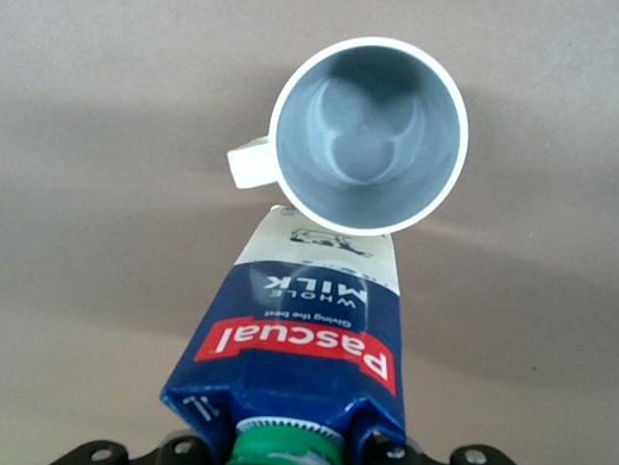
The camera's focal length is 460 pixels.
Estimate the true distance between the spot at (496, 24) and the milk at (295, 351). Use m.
about 0.229 m
